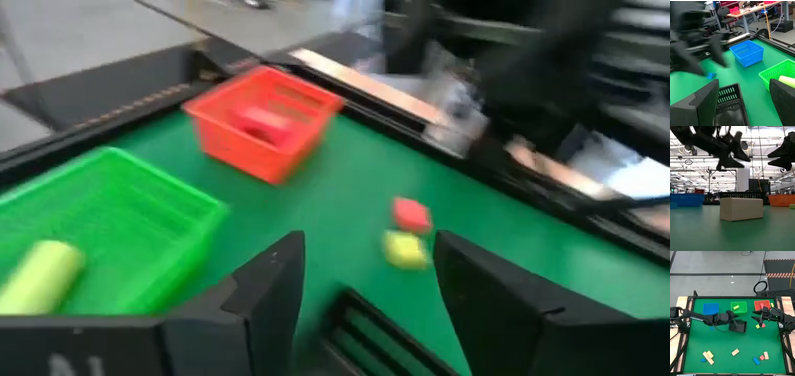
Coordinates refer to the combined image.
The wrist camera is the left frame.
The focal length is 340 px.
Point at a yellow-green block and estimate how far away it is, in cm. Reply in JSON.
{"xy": [39, 277], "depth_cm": 20.3}
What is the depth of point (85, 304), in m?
0.225
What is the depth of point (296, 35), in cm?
301.9
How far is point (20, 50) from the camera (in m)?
1.942
